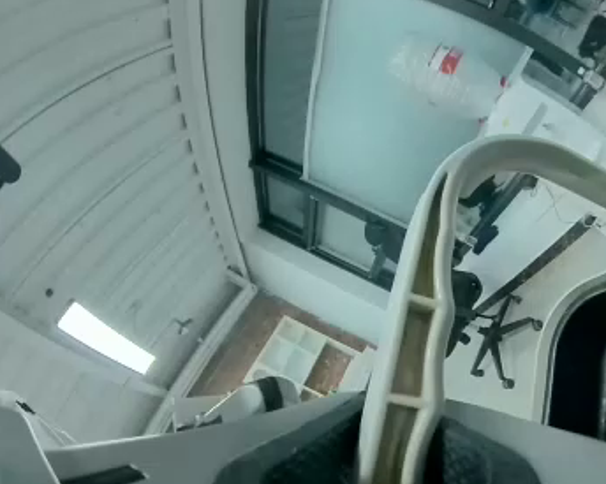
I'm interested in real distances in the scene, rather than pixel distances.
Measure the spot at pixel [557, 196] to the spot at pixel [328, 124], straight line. 1.650m
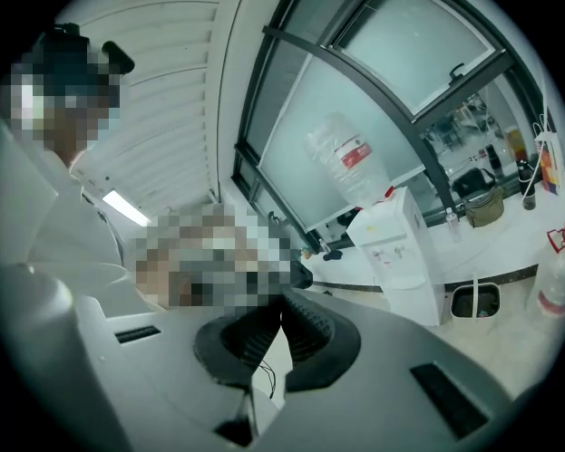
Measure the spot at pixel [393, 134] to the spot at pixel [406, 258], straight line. 0.826m
